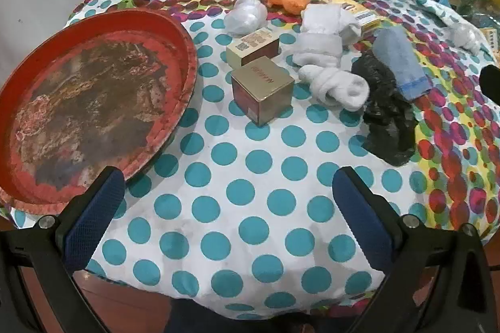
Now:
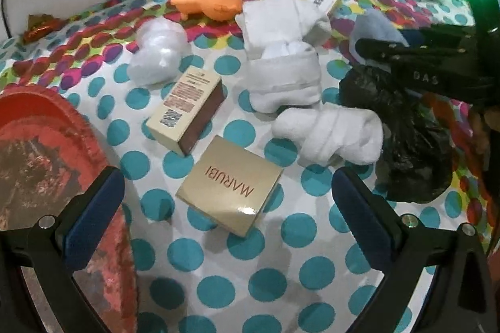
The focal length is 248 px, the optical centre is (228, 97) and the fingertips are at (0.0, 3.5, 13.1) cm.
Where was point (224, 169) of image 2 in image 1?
[262, 69]
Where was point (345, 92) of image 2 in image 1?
[353, 69]
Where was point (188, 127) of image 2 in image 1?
[250, 54]
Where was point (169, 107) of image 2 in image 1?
[243, 41]
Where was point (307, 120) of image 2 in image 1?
[318, 69]
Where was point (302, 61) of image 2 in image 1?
[329, 39]
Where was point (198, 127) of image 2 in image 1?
[256, 56]
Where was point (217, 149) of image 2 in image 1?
[262, 61]
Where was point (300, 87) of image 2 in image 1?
[323, 53]
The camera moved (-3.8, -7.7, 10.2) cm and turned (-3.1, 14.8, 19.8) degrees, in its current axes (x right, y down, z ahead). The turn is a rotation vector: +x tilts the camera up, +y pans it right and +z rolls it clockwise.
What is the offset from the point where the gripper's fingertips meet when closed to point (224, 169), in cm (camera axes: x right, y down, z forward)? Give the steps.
Same point in image 1: (262, 69)
Lens distortion: small
Corrected for the turn = (262, 69) rotated by (3.1, -14.8, -19.8) degrees = (185, 56)
Shift in y = 56 - 169 = -113 px
Pixels from centre = 56 - 97 = -41 px
Depth = (focal length * move down - pixels from centre * move ahead) / shift = (248 * (-7.7) - (-41) * 10.2) / (-113) = (-1909.6 - (-418.2)) / (-113) = -1491.4 / (-113) = 13.2 cm
Right of the camera ≈ -0.2 cm
Down from the camera ≈ 4.0 cm
Offset = (right, down, depth) - fingertips = (-0.2, 4.0, 13.2) - (0.0, 3.5, 13.1) = (-0.2, 0.5, 0.1) cm
Between the fingers? yes
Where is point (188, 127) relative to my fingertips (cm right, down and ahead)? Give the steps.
Same point in image 1: (250, 54)
Lens distortion: small
Corrected for the turn = (250, 54) rotated by (3.1, -14.8, -19.8) degrees = (168, 45)
Shift in y = 45 - 127 = -82 px
Pixels from centre = 45 - 97 = -52 px
Depth = (focal length * move down - pixels from centre * move ahead) / shift = (248 * (-7.7) - (-52) * 10.2) / (-82) = (-1909.6 - (-530.4)) / (-82) = -1379.2 / (-82) = 16.8 cm
Right of the camera = (x - centre x) * depth / focal length = (188 - 228) * 16.8 / 248 = -2.7 cm
Down from the camera = (y - centre y) * depth / focal length = (127 - 97) * 16.8 / 248 = 2.0 cm
Offset = (right, down, depth) - fingertips = (-2.7, 2.0, 16.8) - (0.0, 3.5, 13.1) = (-2.7, -1.5, 3.7) cm
Between the fingers? no
